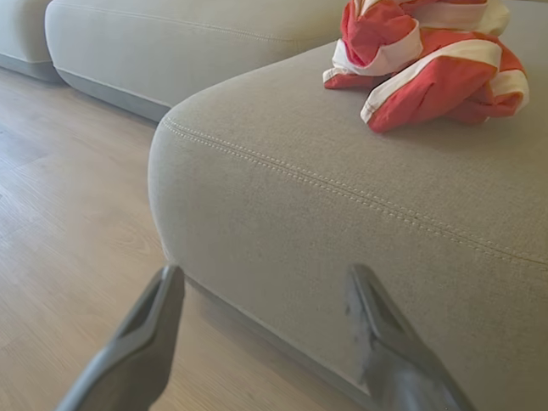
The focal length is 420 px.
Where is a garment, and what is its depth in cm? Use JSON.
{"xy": [458, 73], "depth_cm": 35.6}
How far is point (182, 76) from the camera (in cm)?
109.0
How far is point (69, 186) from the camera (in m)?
1.06
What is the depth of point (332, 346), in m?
0.47
